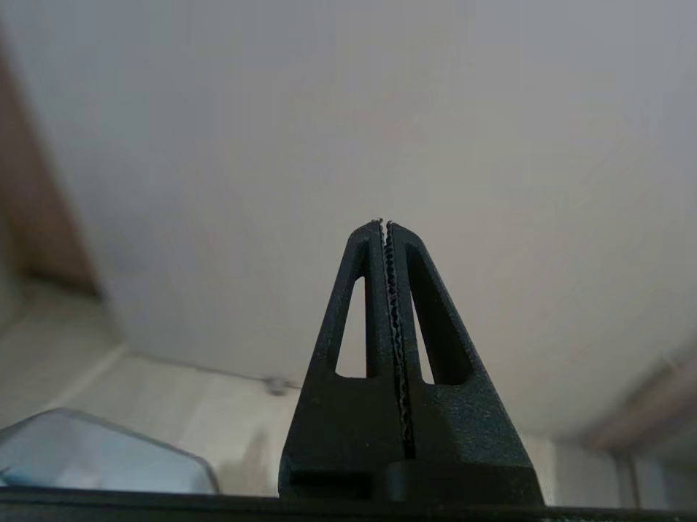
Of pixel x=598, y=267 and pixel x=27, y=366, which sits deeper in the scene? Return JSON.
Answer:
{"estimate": "pixel x=27, y=366"}
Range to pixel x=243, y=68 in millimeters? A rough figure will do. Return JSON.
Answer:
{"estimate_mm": 461}
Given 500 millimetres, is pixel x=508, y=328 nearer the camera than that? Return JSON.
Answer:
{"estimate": false}
